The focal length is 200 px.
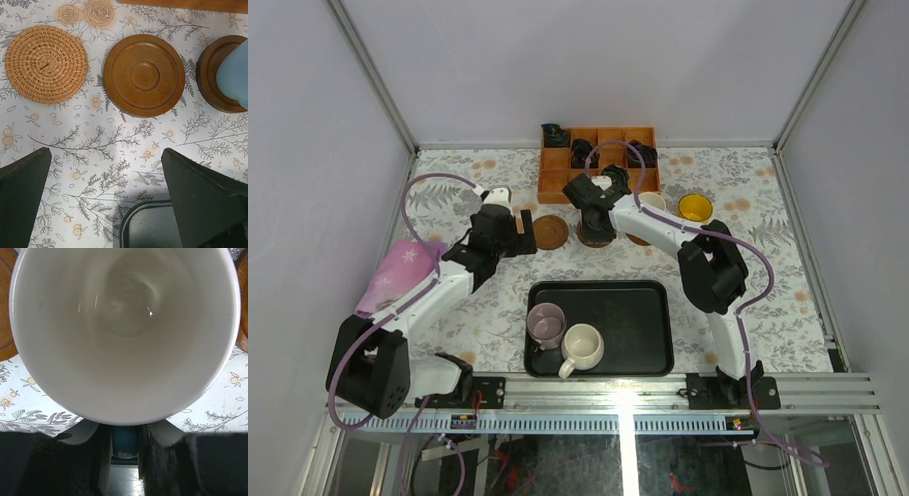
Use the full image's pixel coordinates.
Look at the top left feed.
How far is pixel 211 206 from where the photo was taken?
8.1 cm

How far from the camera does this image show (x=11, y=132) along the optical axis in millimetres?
233

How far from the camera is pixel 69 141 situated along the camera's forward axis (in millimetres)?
247

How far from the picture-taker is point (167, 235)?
26.5cm

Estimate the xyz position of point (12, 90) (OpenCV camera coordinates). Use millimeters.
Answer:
(-136, -42, 236)

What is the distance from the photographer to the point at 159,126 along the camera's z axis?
0.27 m

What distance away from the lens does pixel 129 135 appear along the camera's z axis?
0.865 ft

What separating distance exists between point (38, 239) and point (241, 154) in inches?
11.55

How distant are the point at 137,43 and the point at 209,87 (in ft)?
0.38

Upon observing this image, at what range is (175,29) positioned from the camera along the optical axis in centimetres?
28.6

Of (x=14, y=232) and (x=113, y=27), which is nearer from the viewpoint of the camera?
(x=14, y=232)

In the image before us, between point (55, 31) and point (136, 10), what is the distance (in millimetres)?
114

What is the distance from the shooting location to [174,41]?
0.28 m

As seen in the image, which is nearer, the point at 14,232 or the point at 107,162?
the point at 14,232

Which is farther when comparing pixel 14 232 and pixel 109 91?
pixel 109 91

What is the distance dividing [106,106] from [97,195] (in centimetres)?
11.4

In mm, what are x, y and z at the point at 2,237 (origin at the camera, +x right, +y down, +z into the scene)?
(-51, 48, 80)
